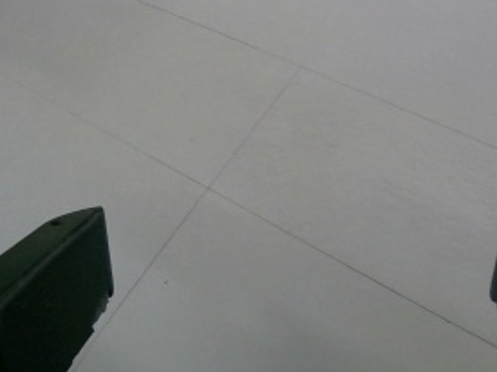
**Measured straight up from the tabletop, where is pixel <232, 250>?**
around 0.0 in

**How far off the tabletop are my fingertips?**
around 2.7 in

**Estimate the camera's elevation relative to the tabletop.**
around 6.8 in

